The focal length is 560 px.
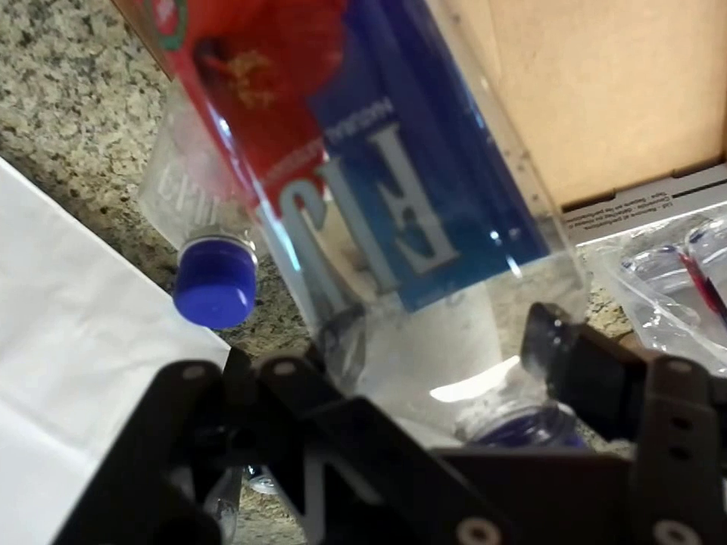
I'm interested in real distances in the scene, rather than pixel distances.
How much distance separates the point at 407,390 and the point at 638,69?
0.33 m

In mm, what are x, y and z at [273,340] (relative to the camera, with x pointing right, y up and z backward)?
(-98, -73, -593)

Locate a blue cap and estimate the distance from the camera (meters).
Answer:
[216, 284], 0.206 meters

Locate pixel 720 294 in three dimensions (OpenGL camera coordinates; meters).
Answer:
(0.287, -0.018, -0.459)

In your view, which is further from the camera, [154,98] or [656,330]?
[656,330]

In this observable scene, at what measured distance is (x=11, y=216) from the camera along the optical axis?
362 millimetres

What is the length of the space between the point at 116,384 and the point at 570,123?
0.36 m

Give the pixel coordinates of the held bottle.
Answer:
(416,188)

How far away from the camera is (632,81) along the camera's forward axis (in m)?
0.38

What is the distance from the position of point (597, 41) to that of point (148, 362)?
372 millimetres

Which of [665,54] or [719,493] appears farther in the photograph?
[665,54]

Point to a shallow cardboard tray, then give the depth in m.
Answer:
[614, 98], 0.385 m

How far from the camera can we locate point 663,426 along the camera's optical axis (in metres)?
0.10

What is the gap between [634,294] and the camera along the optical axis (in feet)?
1.49

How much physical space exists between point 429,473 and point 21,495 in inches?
11.81

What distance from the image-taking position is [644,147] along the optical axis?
0.42 meters

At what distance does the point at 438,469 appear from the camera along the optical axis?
0.08 m

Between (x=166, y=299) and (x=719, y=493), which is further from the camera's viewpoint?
(x=166, y=299)

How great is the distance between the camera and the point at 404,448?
0.09m

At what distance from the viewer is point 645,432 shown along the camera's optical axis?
3.71 inches
